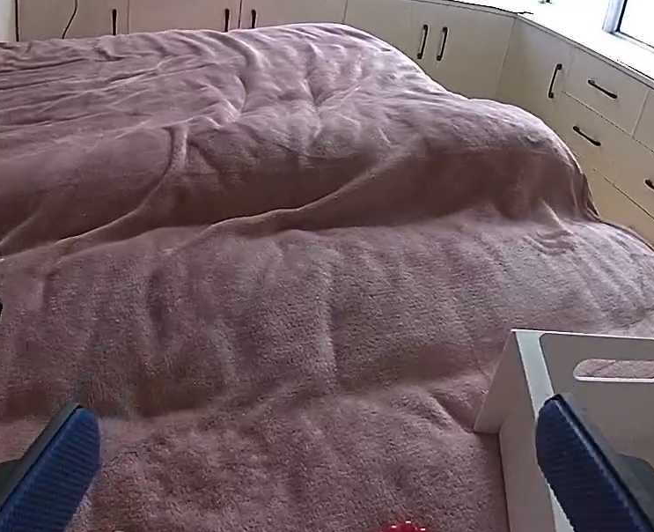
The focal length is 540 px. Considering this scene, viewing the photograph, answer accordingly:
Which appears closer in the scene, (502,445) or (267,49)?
(502,445)

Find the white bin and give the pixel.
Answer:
(512, 392)

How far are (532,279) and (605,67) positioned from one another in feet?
4.56

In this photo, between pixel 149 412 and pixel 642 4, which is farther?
pixel 642 4

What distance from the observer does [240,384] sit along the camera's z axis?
1.205 ft

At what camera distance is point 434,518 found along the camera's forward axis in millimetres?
305

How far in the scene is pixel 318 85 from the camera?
0.85 meters

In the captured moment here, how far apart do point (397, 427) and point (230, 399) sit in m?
0.12

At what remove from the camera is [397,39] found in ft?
5.86

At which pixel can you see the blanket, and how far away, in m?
(276, 208), 0.518 m

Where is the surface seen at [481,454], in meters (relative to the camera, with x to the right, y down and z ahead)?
(0.108, 0.131, 0.350)

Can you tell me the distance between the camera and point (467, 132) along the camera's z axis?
0.62m

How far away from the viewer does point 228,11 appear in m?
1.56

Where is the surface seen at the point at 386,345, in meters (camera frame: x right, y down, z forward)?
(0.046, 0.061, 0.408)

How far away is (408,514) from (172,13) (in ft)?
5.28

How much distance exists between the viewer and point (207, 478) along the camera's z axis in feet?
1.01

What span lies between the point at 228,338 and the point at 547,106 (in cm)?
174.9

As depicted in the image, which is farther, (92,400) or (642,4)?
(642,4)

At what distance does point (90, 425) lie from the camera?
10.9 centimetres
